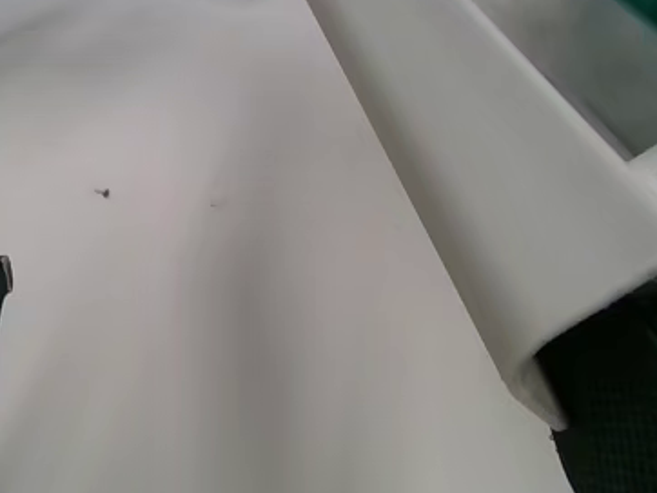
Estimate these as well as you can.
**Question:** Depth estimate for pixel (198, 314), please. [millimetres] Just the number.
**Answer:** 213

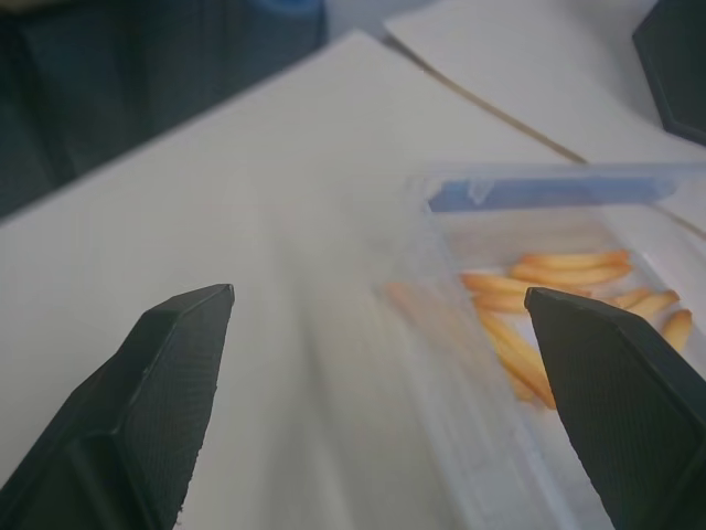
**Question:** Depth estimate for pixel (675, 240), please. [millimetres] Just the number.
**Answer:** 277

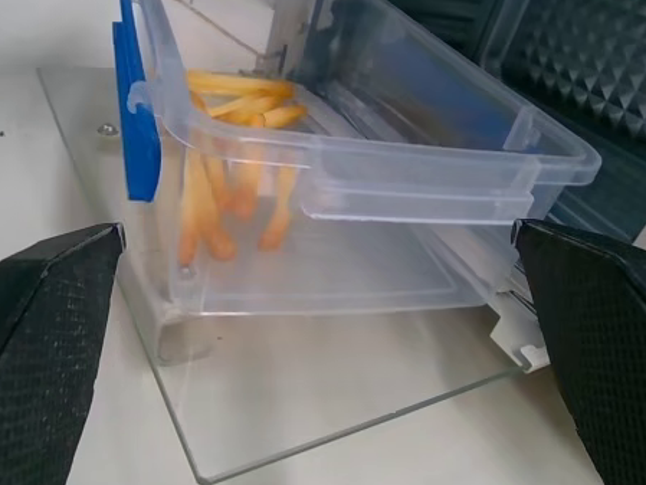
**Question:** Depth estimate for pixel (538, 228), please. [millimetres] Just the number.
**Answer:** 96

